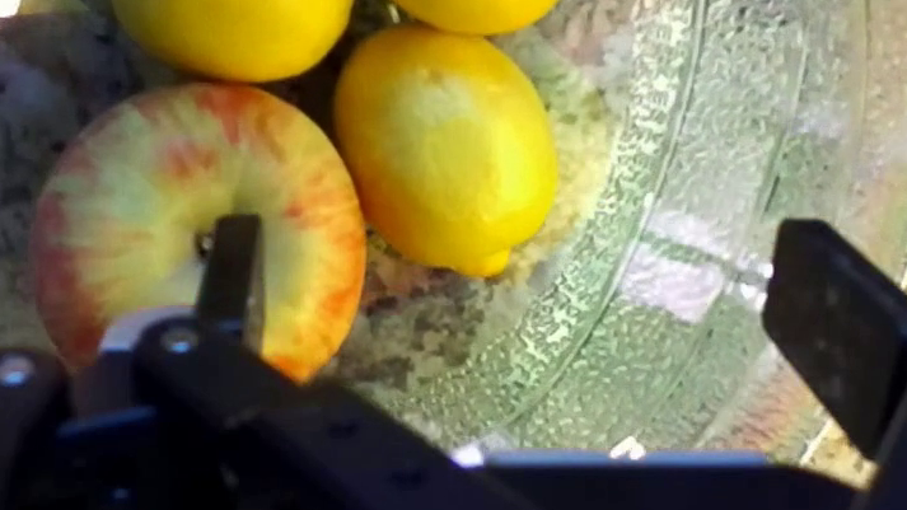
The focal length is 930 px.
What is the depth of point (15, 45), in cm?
26.1
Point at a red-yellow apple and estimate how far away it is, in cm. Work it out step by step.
Position in the image: (202, 151)
Edges: (36, 219), (364, 237)
Size in pixels = sqrt((364 - 36)**2 + (237 - 219)**2) = 328 px
Real size ~ 7.5 cm
Depth = focal length * real size / size in pixels = 930 * 7.5 / 328 = 21.3 cm
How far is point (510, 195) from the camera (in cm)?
23.3
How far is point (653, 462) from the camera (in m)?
0.097
